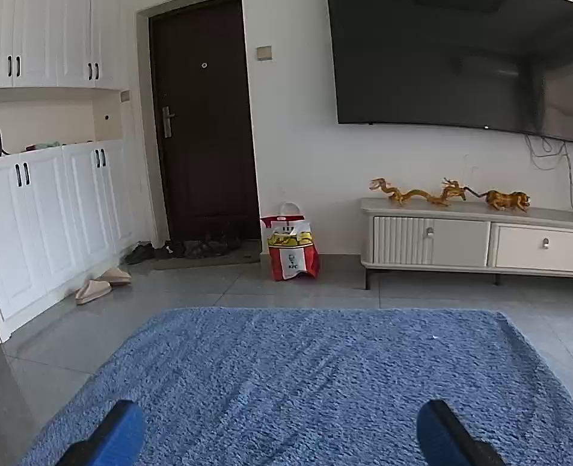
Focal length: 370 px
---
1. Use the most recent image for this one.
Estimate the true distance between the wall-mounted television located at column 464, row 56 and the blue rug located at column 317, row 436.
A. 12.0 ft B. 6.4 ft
B.
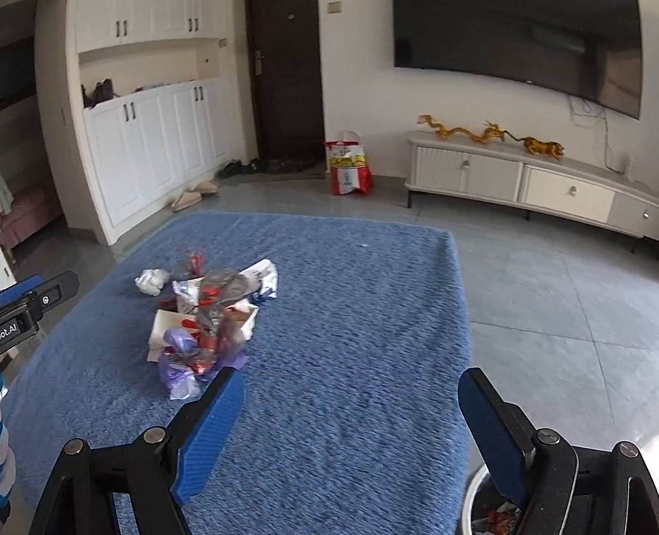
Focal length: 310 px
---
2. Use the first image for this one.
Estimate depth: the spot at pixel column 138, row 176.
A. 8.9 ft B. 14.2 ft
A.
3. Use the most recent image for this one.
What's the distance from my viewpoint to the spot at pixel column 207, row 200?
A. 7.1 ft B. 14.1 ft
A.
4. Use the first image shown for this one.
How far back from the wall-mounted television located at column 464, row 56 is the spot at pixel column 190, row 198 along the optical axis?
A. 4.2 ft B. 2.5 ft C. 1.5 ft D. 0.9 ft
A.
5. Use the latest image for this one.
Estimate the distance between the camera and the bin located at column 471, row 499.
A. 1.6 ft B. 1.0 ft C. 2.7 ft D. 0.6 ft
B.
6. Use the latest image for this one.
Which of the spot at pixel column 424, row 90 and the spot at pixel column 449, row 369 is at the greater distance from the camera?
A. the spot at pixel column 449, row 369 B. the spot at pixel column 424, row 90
B.
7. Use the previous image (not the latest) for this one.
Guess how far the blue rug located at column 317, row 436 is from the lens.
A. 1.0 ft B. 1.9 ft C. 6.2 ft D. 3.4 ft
A.
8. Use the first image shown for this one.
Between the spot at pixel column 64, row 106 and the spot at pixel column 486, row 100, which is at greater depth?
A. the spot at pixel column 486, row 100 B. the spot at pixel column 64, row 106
B.
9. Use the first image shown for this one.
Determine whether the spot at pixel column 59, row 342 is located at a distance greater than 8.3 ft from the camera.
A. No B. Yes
A.
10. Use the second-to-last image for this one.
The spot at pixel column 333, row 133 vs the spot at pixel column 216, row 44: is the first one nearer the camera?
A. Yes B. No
A.
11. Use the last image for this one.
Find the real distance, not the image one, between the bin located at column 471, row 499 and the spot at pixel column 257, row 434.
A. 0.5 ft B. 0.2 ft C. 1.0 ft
C.
